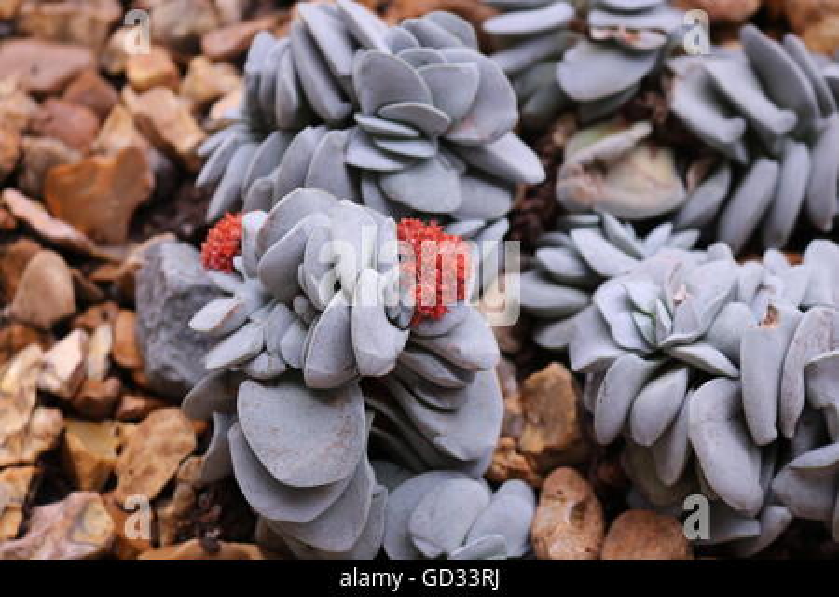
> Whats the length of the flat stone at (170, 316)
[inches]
1.8 inches
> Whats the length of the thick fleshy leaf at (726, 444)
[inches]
1.4 inches
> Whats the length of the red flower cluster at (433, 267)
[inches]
1.0 inches
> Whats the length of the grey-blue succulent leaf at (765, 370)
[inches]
1.4 inches
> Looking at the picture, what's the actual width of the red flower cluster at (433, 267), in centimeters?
1.7 centimeters
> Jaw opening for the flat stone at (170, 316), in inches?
1.0 inches
